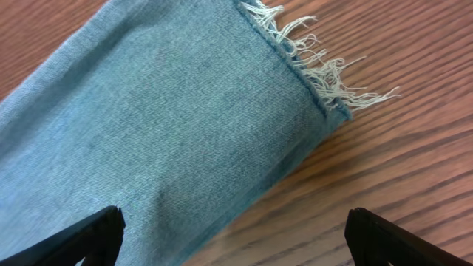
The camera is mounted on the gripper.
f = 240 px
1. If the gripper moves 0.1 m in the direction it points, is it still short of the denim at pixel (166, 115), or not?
No
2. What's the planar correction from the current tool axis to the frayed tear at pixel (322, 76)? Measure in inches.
It's 2.0 in to the right and 1.7 in up in the gripper's frame.
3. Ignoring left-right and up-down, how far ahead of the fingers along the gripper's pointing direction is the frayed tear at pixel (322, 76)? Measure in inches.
About 2.6 in along the axis.
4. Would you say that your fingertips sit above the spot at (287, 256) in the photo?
Yes.
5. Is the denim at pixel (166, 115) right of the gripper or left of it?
Left for the denim at pixel (166, 115).
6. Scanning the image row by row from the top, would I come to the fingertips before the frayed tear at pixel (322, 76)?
No.
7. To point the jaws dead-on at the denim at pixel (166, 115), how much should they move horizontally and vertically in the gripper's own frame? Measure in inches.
The in-plane displacement from the gripper axis to the denim at pixel (166, 115) amounts to 1.6 in to the left and 0.8 in up.
